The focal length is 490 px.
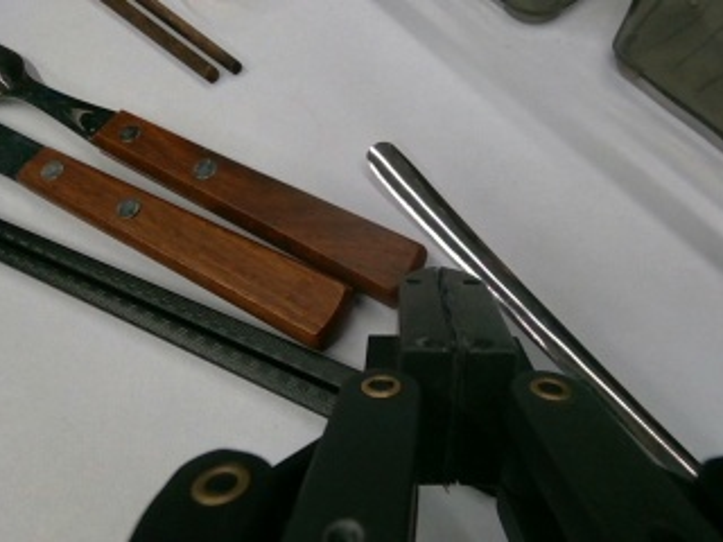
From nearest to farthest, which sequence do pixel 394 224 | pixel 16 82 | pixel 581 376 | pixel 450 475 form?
pixel 450 475 → pixel 581 376 → pixel 394 224 → pixel 16 82

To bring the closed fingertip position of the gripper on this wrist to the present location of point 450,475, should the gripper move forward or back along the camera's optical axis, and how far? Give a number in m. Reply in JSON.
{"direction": "back", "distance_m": 0.038}

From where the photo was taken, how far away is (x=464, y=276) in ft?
0.318

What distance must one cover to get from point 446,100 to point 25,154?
0.120 metres

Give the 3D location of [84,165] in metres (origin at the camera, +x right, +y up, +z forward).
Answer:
(-0.073, 0.028, 0.133)

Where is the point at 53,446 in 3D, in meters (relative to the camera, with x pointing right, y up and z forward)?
(-0.068, -0.039, 0.112)

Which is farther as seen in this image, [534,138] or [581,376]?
[534,138]

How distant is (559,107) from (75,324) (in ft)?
0.465

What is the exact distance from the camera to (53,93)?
152 mm

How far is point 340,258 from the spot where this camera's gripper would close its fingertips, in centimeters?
2.2

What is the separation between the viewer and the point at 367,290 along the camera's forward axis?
114mm

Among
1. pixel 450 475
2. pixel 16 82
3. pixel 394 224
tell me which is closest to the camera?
pixel 450 475

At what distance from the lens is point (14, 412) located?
0.382ft

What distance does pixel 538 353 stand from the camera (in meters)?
0.110

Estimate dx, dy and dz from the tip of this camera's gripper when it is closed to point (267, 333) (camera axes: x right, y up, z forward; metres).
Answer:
(-0.036, -0.008, 0.003)

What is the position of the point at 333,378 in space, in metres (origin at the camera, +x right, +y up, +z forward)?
(-0.006, -0.024, 0.109)

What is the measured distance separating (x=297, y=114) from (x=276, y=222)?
4.4cm

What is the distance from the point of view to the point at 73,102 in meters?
0.150

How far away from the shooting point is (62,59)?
16.6 centimetres

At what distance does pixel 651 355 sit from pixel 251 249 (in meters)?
0.094

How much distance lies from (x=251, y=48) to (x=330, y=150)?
0.050 m

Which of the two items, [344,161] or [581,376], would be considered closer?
[581,376]

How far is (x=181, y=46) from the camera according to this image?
160mm

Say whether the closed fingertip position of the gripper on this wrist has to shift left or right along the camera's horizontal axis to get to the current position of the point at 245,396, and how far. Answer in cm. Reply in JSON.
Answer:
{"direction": "left", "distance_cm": 4.1}

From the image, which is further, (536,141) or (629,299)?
(536,141)

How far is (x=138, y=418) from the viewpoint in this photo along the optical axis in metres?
0.113

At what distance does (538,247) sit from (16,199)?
0.143m
